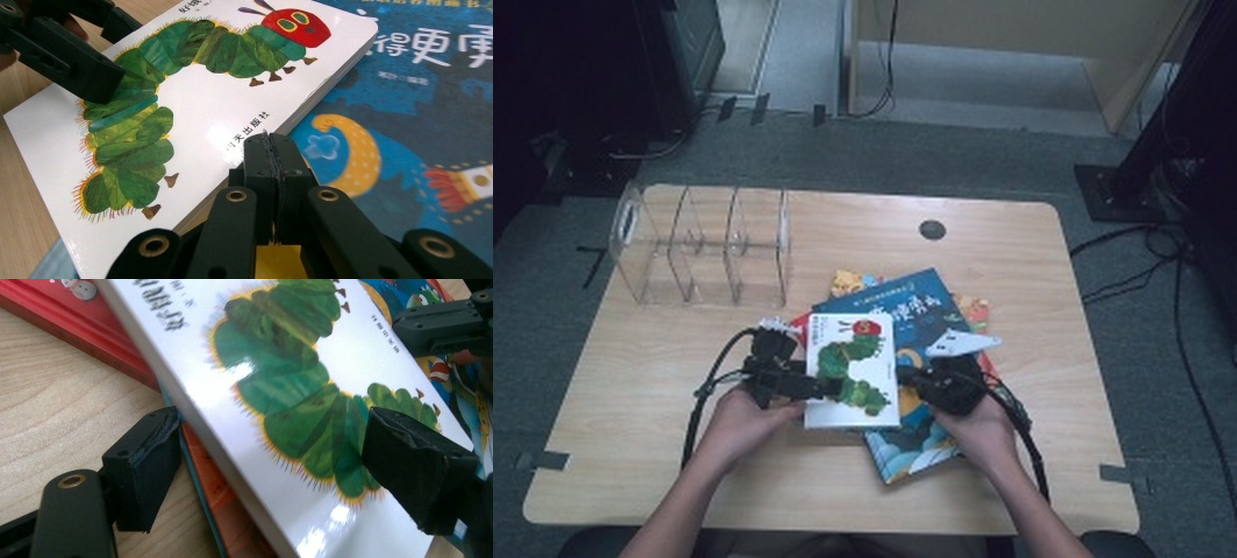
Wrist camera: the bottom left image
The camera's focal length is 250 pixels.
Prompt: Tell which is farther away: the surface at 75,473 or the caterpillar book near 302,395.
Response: the caterpillar book near 302,395

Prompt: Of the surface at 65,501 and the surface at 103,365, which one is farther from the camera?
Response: the surface at 103,365

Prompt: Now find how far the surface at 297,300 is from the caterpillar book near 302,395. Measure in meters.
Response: 0.053m

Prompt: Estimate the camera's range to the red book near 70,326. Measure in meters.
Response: 0.099m

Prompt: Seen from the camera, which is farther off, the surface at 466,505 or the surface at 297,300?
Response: the surface at 297,300

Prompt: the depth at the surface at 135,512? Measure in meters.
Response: 0.065m

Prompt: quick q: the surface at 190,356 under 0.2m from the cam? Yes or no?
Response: yes

